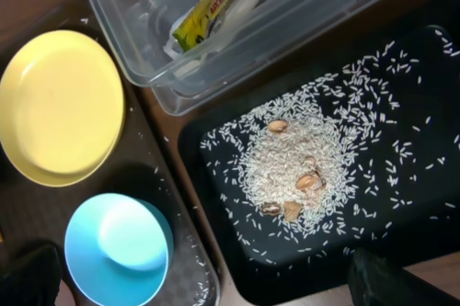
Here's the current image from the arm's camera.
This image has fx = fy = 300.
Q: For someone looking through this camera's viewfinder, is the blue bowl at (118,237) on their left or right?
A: left
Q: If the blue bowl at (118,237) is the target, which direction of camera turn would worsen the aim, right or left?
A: right
